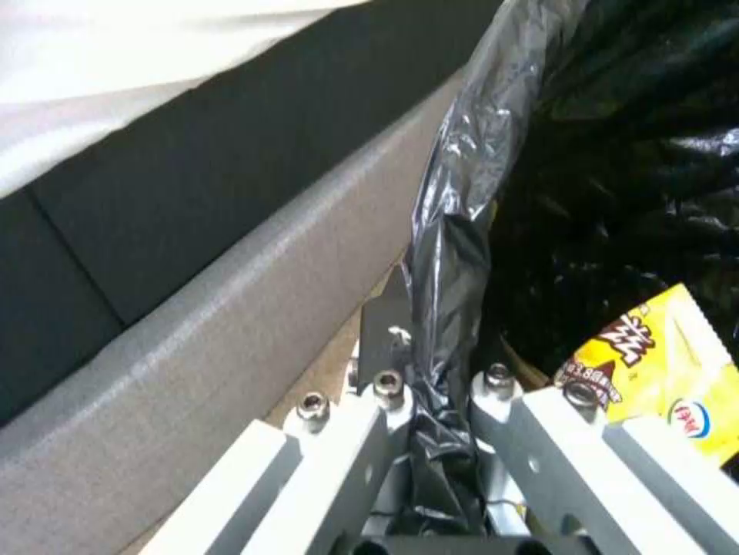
Estimate depth: point <191, 421>. I need it in centimetres. Number only. 40.1
Estimate depth: point <413, 63>. I need it in centimetres. Number only. 48.2
Estimate depth: point <337, 151>. I need it in centimetres. Number only. 43.9
Estimate depth: point <427, 56>. I need it in centimetres. Number only. 49.6
Estimate depth: point <85, 398>. I need it in centimetres. Number only. 32.0
